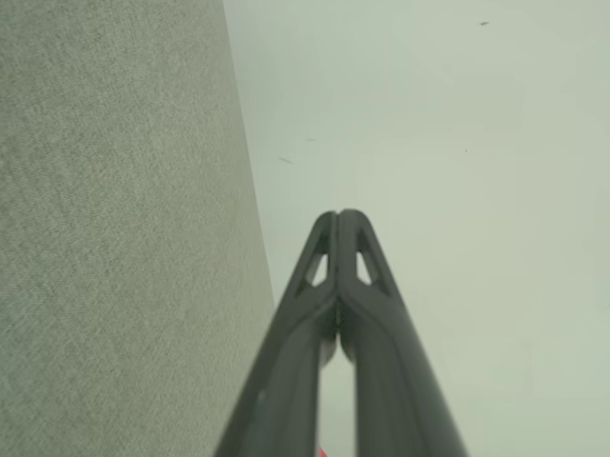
1. Work out which of the spot at pixel (448, 244) and the spot at pixel (557, 136) is closer to the camera.
Depth-wise, of the spot at pixel (448, 244) and the spot at pixel (557, 136), the nearer is the spot at pixel (557, 136).
2. Between the spot at pixel (592, 55) and the spot at pixel (527, 249), which is further from where the shot was taken?
Between the spot at pixel (527, 249) and the spot at pixel (592, 55), the greater distance from the camera belongs to the spot at pixel (527, 249).
3. What's the depth to the spot at pixel (552, 226)?
The depth of the spot at pixel (552, 226) is 22.4 in.
4. Which one is closer up, the spot at pixel (545, 289) or the spot at pixel (472, 100)?
When the spot at pixel (545, 289) and the spot at pixel (472, 100) are compared by distance to the camera, the closer is the spot at pixel (472, 100).
5. Please compute the straight-line distance between the spot at pixel (527, 249) and the spot at pixel (472, 100).
Taking depth into account, the spot at pixel (527, 249) and the spot at pixel (472, 100) are 8.5 in apart.
